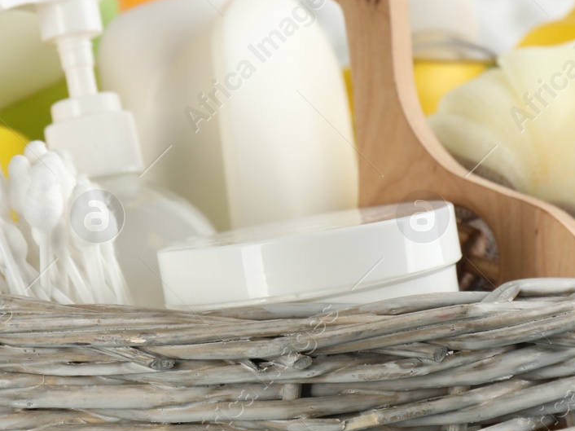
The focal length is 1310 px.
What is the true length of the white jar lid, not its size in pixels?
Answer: About 6.9 cm, I think.
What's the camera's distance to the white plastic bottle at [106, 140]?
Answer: Around 36.9 cm.
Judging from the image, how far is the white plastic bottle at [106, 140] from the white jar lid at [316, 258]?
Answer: 9.2 cm
